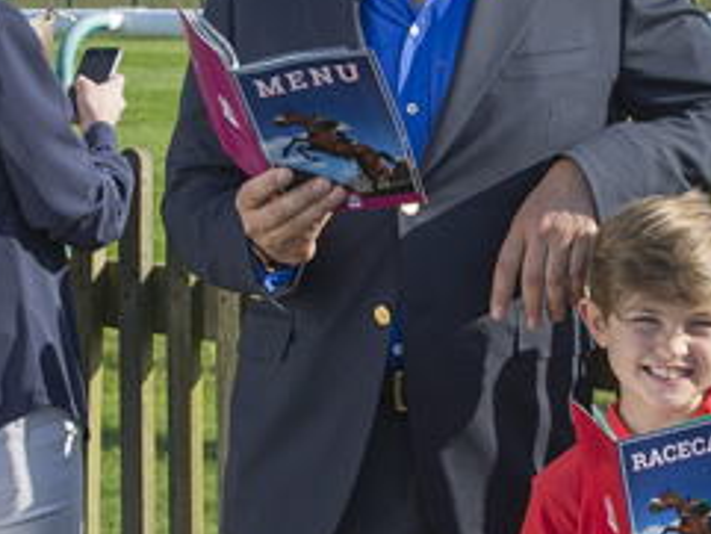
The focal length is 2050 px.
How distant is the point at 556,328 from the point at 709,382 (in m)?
0.39

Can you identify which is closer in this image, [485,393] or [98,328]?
[485,393]

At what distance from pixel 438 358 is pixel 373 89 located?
51 cm

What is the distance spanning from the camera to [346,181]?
8.96 ft

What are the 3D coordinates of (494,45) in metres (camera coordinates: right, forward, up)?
(0.20, 2.98, 0.32)

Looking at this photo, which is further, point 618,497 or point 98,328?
point 98,328

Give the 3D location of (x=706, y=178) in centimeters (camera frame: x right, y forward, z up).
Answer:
(52, 301, 13)

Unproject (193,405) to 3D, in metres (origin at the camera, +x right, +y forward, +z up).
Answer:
(-0.32, 4.14, -0.28)

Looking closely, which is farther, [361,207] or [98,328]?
[98,328]

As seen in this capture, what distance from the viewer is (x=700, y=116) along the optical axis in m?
3.02

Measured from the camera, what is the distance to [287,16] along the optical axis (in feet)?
10.2

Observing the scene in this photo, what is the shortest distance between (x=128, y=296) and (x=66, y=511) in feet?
2.61

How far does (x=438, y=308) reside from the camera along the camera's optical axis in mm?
2983

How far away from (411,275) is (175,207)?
471mm

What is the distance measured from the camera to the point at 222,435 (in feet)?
13.0

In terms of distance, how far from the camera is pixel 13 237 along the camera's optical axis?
11.0 feet

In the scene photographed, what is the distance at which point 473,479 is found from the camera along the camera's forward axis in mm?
3026

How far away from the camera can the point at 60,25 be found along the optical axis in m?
4.42

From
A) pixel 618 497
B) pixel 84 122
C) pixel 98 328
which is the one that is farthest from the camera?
pixel 98 328

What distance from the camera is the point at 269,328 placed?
3141 mm

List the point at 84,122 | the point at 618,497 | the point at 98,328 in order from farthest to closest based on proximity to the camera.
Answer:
the point at 98,328 > the point at 84,122 > the point at 618,497

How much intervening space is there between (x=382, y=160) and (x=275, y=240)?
26 centimetres

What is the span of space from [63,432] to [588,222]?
109cm
